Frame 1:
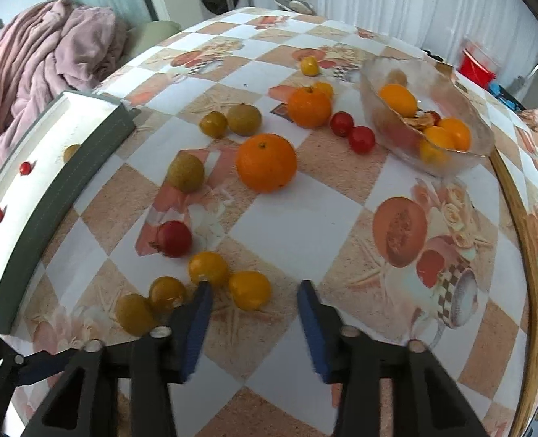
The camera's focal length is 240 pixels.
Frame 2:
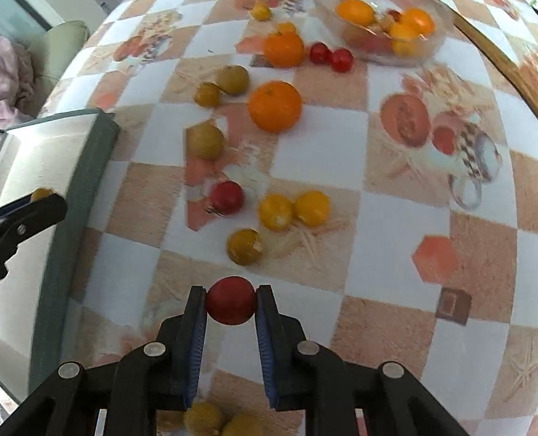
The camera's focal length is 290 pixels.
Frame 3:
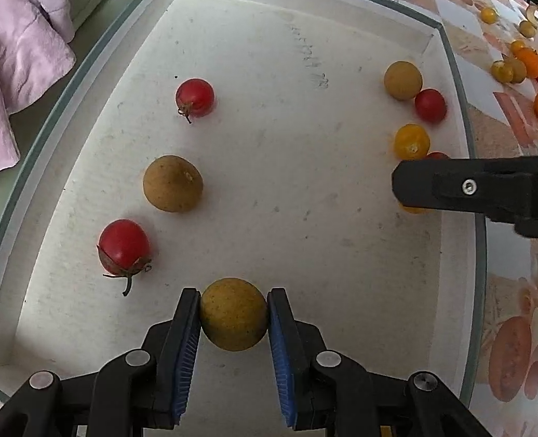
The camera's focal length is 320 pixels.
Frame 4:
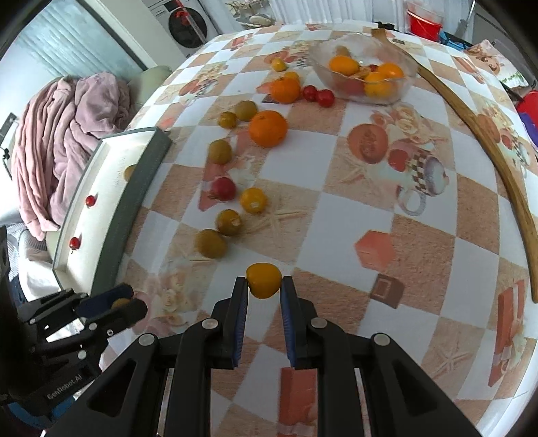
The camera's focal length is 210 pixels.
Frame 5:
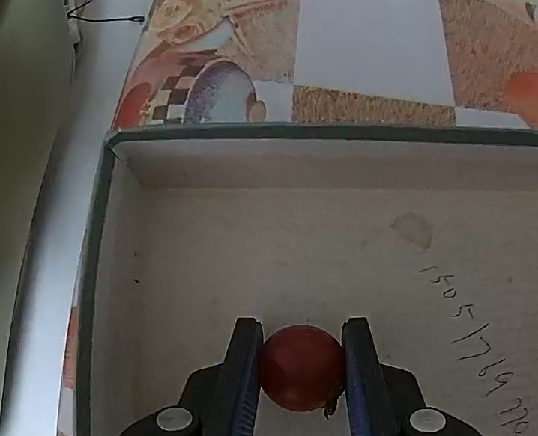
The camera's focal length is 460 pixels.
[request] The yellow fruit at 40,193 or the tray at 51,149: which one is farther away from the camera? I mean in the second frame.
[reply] The tray
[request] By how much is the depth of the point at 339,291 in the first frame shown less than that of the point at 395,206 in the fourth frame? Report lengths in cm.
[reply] 2.4 cm
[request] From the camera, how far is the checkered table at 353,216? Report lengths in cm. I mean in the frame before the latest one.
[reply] Roughly 15.9 cm
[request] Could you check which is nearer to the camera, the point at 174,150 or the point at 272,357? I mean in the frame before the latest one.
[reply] The point at 272,357
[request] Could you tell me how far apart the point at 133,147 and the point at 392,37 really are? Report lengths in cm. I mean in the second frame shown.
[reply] Roughly 23.7 cm
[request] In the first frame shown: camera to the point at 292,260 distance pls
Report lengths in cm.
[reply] Roughly 13.6 cm
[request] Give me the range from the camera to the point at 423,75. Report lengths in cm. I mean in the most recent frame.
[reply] Roughly 17.2 cm
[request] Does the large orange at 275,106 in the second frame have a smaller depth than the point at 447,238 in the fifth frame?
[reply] No
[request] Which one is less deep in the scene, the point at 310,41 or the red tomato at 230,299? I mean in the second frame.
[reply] The red tomato at 230,299
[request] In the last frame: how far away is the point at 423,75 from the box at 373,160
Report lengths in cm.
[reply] Roughly 6.4 cm
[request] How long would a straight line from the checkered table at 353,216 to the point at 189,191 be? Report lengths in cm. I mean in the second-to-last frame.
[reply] Roughly 16.9 cm
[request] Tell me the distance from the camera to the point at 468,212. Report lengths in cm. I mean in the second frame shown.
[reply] Roughly 16.0 cm
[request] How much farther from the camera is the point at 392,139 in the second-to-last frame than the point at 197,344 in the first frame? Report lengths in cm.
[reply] 9.3 cm
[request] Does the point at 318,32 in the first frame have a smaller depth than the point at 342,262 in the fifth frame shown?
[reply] No
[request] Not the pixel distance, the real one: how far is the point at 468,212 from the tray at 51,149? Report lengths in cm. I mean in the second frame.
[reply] Roughly 41.1 cm
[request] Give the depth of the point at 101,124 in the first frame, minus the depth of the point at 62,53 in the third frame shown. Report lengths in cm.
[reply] -16.9 cm
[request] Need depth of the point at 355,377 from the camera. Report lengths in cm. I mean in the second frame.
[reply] Roughly 6.9 cm
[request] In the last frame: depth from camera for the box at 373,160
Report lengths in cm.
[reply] Roughly 13.2 cm
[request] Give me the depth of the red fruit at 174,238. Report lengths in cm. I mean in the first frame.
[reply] Roughly 12.8 cm
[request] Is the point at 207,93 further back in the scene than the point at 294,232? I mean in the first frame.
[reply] Yes
